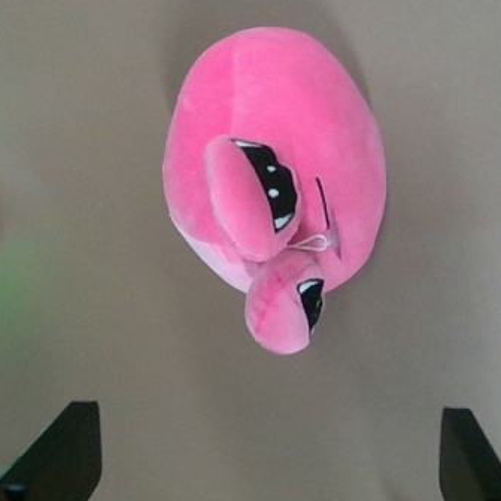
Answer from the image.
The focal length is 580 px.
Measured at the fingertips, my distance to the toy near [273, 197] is 5.5 inches.
